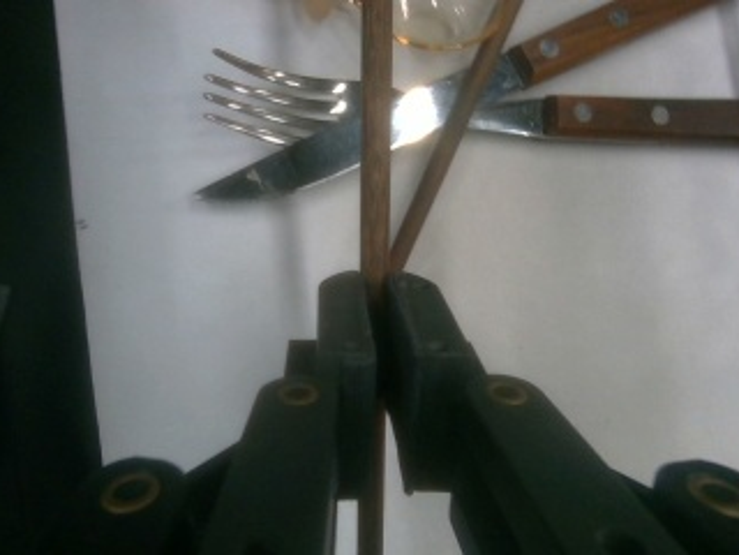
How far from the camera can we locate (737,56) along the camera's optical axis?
0.187 metres

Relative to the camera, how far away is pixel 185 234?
14.5 centimetres

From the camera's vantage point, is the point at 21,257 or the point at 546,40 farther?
the point at 21,257

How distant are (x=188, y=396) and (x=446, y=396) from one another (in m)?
0.097

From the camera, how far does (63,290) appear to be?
0.183 meters

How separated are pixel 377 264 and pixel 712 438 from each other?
0.150 metres

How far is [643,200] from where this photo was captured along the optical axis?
175mm

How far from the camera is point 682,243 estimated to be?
0.581 ft

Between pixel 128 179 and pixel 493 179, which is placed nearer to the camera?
pixel 128 179

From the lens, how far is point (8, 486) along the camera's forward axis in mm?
178

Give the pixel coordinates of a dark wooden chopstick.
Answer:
(372, 139)

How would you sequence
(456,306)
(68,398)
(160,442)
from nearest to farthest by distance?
(160,442) → (456,306) → (68,398)

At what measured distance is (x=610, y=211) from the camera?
173 millimetres

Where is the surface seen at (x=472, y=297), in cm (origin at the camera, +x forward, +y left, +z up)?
(16.1, -3.2, -0.6)

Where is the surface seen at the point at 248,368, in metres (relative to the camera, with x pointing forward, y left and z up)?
(0.146, 0.036, -0.027)

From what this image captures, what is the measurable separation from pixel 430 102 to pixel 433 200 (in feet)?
0.100

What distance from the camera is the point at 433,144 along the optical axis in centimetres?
16.2

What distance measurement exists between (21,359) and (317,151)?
0.455 feet
